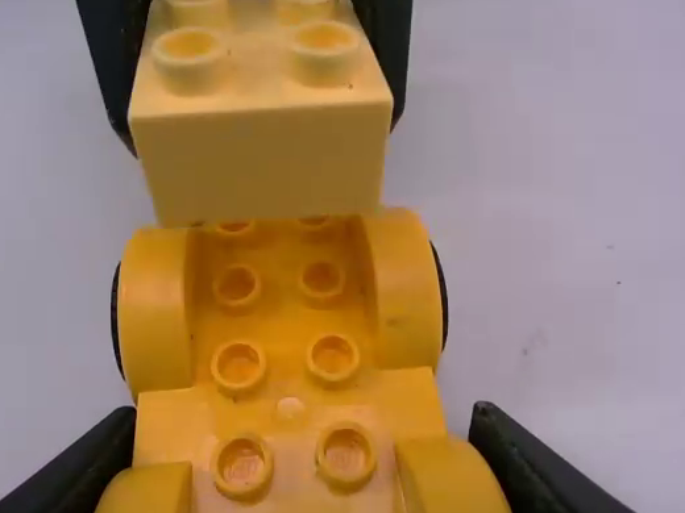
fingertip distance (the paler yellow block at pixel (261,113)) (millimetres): 60
